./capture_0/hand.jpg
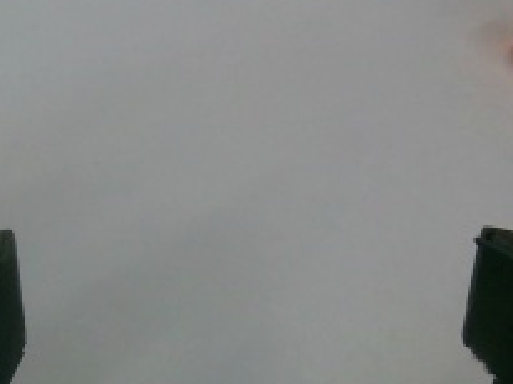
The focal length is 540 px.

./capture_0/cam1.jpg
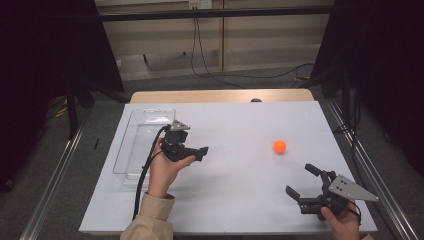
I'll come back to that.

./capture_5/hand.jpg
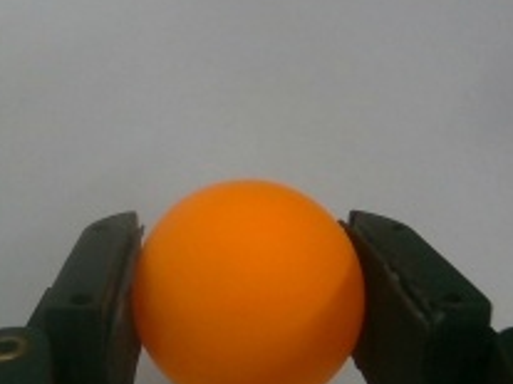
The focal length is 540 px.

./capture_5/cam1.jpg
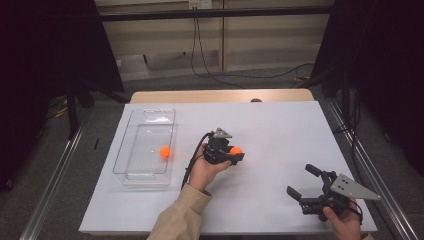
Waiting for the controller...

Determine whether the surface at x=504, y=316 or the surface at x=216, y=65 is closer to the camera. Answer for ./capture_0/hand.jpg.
The surface at x=504, y=316.
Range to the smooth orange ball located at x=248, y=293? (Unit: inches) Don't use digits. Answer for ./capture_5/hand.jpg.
Three inches.
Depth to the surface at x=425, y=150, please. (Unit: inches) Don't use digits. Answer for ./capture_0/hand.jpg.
Eleven inches.
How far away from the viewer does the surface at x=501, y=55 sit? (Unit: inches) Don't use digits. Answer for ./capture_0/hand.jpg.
Thirteen inches.
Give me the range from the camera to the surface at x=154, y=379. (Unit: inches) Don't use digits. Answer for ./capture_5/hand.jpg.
Five inches.
